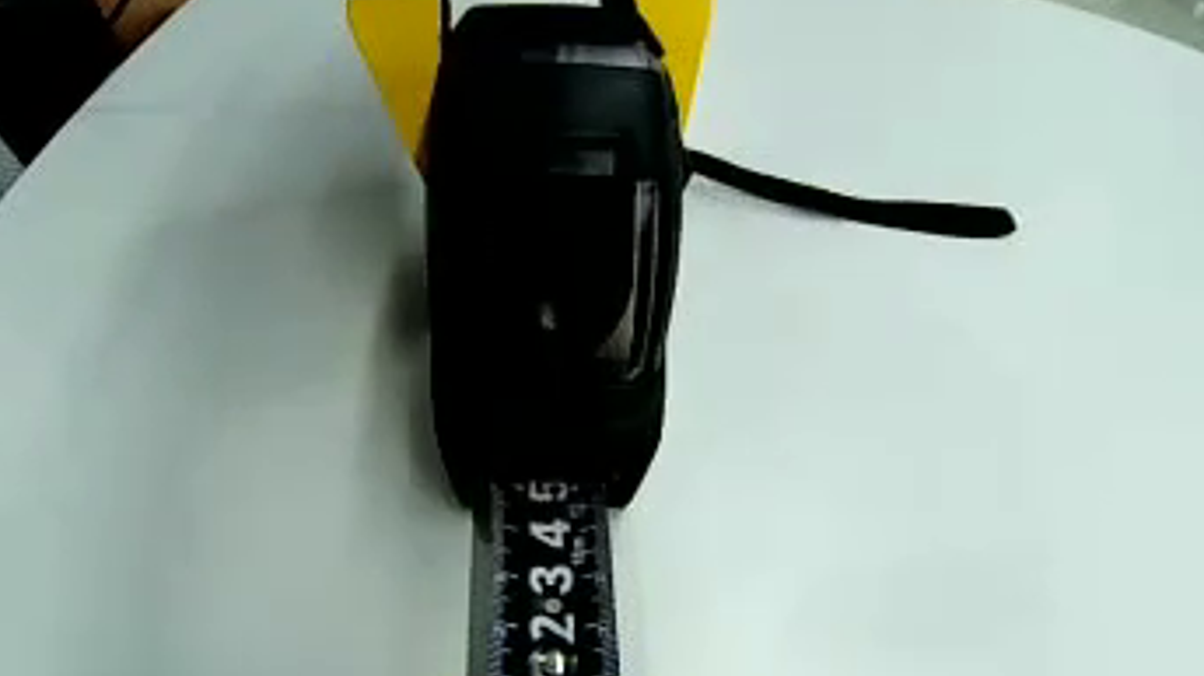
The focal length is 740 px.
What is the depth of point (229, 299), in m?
0.201
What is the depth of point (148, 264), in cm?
21.2
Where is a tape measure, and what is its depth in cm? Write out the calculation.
Pixel: (554, 639)
Edge pixels: (488, 619), (614, 619)
Size in the image = 614 - 488 = 126 px
Real size ≈ 2.2 cm
Distance = focal length · real size / size in the image = 740 · 2.2 / 126 = 12.9 cm
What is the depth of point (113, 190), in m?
0.243
